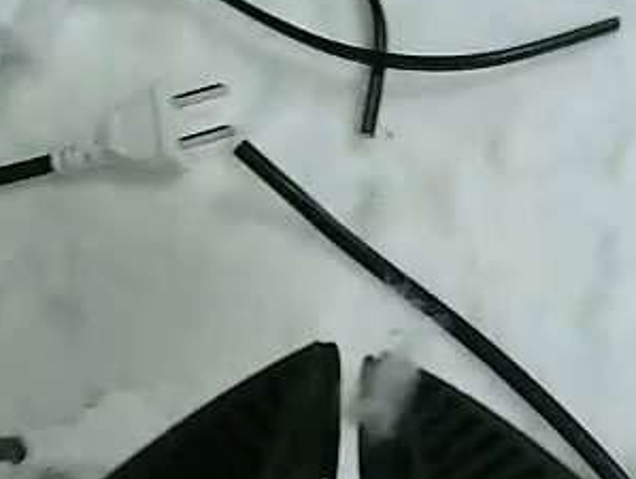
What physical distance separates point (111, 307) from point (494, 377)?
0.341 ft

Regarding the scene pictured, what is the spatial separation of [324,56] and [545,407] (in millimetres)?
110

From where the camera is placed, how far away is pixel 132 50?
277mm

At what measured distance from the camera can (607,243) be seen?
23.3 centimetres

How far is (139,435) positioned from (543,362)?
0.106 meters

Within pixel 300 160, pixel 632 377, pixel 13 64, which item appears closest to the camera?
pixel 632 377

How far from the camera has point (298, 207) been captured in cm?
25.3

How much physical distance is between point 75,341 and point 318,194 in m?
0.076

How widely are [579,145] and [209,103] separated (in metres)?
0.101

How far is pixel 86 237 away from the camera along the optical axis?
0.884ft

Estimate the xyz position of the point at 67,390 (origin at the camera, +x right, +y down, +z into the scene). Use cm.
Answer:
(-6.6, 4.0, 26.2)

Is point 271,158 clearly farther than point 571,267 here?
Yes

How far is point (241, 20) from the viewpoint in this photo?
0.886ft

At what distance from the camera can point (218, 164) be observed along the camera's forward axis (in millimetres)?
263

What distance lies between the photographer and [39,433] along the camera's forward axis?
0.859ft

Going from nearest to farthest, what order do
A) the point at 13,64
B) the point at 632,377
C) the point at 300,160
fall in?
1. the point at 632,377
2. the point at 300,160
3. the point at 13,64

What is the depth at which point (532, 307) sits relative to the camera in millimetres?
234

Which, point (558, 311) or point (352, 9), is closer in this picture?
point (558, 311)

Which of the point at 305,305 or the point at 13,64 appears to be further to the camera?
the point at 13,64

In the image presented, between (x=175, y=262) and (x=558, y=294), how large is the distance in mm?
101

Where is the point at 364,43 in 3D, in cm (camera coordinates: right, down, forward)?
(1.3, -5.3, 25.9)

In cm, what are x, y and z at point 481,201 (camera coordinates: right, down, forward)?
(4.2, -1.0, 24.3)

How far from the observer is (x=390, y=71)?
25.6 cm
